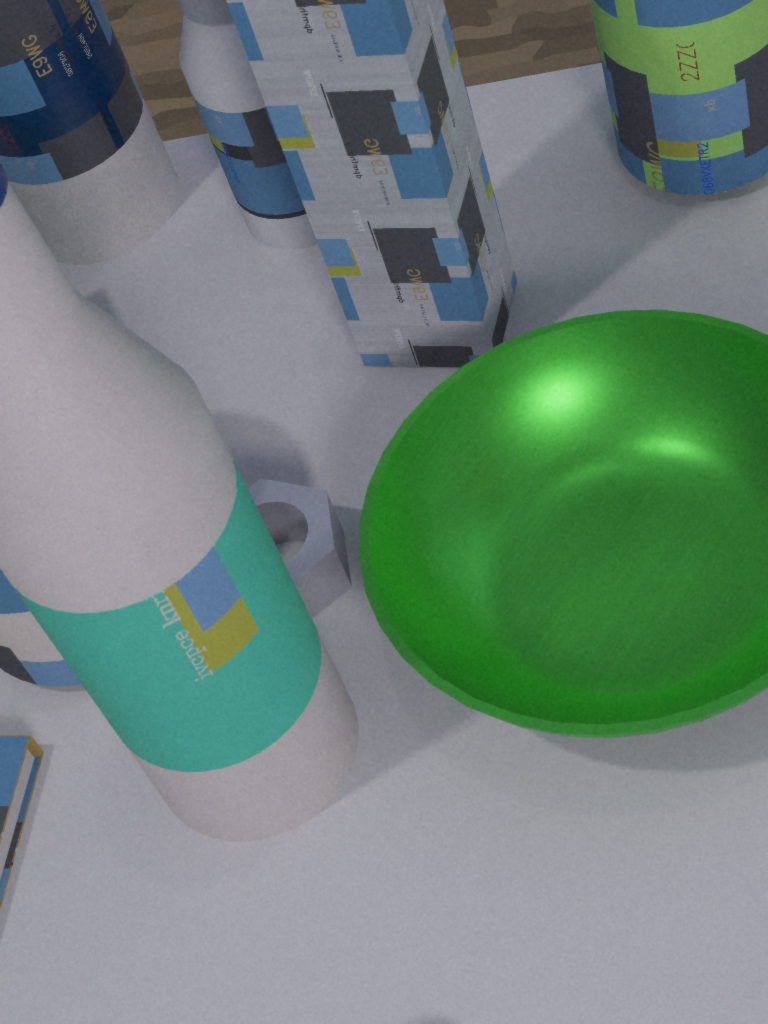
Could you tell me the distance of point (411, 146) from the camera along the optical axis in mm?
510

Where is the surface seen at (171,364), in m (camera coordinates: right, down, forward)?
(-0.048, -0.033, 0.409)

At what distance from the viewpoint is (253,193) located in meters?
0.621

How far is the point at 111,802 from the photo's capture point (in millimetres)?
519

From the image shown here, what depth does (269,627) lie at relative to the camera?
0.447 metres

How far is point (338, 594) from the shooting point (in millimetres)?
542

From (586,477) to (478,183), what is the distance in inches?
3.77

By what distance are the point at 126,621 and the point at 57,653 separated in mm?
117

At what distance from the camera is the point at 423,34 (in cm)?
49.8

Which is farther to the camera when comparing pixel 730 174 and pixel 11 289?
pixel 730 174

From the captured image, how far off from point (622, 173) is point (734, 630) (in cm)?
19.3

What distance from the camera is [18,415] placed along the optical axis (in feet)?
1.233

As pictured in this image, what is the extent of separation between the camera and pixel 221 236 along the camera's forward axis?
652 mm

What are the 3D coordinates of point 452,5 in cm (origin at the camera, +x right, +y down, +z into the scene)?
(7.0, -51.8, 186.4)

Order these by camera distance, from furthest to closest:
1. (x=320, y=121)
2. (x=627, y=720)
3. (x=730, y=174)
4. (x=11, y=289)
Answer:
(x=730, y=174)
(x=320, y=121)
(x=627, y=720)
(x=11, y=289)

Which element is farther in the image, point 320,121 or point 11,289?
point 320,121

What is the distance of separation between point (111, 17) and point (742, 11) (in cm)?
155.7

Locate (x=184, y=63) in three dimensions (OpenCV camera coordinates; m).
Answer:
(-0.065, -0.145, 0.590)

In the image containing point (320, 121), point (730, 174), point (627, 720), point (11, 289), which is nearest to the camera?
point (11, 289)

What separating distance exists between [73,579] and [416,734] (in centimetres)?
14.0

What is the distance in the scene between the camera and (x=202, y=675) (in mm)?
438

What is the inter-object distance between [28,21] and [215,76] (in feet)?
0.203
